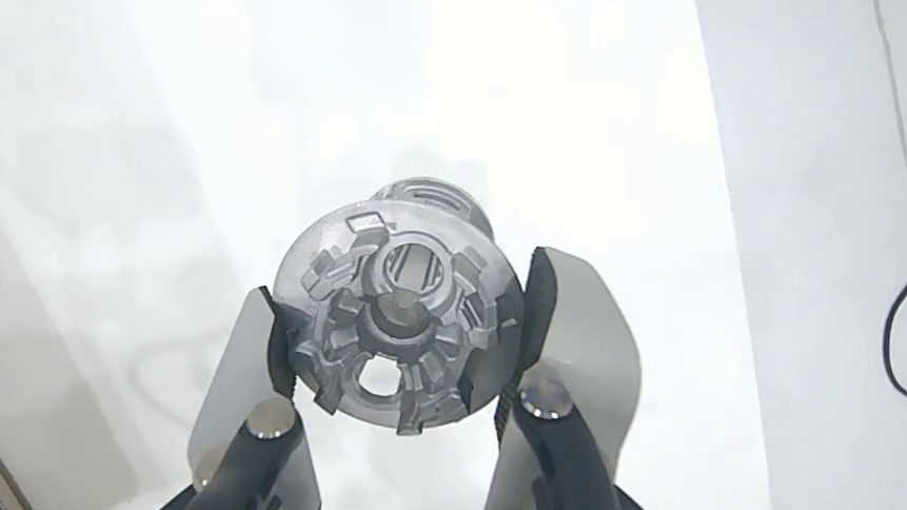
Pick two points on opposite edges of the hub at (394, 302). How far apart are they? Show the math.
Real size ≈ 5.1 cm
Edges: (349, 206), (452, 423)
Apparent size = √((452 − 349)² + (423 − 206)²) = 240 px
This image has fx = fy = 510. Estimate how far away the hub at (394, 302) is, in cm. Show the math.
Depth = focal length × real size ÷ apparent size = 510 × 5.1 ÷ 240 = 10.8 cm
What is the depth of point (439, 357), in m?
0.111
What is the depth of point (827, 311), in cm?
76.0
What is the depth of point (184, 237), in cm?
22.1
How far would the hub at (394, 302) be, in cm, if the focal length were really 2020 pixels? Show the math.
Depth = focal length × real size ÷ apparent size = 2020 × 5.1 ÷ 240 = 42.9 cm
